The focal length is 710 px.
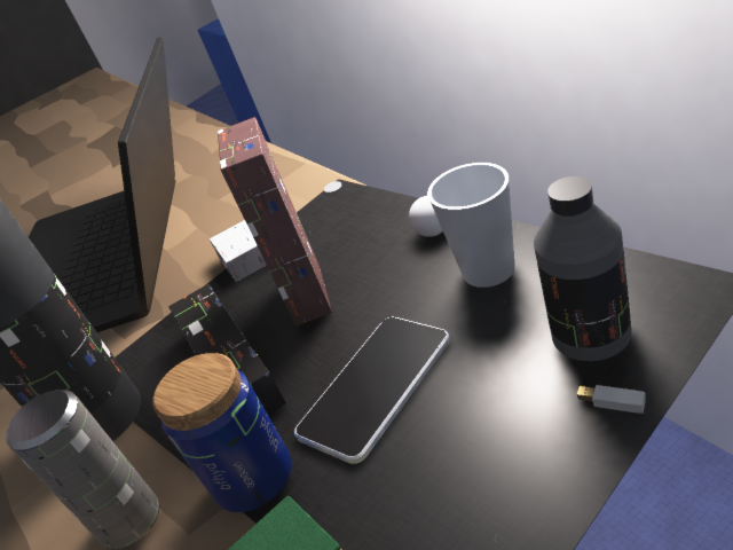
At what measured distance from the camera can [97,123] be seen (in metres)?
1.391

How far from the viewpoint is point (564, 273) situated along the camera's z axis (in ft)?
1.670

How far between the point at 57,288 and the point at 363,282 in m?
0.289

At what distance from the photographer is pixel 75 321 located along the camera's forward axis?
608 mm

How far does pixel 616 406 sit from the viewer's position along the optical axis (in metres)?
0.512

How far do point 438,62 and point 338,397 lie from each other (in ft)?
2.626

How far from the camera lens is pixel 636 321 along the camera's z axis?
1.889ft

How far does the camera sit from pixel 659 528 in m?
1.141

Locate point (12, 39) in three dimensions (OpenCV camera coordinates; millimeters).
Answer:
(-806, -535, 1605)

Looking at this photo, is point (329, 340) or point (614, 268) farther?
point (329, 340)

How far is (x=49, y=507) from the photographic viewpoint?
0.612 metres

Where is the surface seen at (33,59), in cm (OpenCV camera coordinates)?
(-77.5, -50.3, 164.4)

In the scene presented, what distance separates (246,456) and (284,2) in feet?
4.159

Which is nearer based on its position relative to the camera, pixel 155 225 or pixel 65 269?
pixel 155 225

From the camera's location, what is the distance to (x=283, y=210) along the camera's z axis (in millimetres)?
628

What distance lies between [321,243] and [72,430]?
0.382 metres

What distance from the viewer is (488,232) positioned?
0.617m

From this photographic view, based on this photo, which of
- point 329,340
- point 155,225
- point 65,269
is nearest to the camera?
point 329,340

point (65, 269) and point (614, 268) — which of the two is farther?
point (65, 269)

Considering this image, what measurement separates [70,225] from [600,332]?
0.788m

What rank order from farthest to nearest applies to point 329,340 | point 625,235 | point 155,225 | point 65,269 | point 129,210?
point 625,235
point 65,269
point 155,225
point 129,210
point 329,340

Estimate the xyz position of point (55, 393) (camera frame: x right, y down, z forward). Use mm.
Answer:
(-223, 85, 507)

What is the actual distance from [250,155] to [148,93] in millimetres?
285
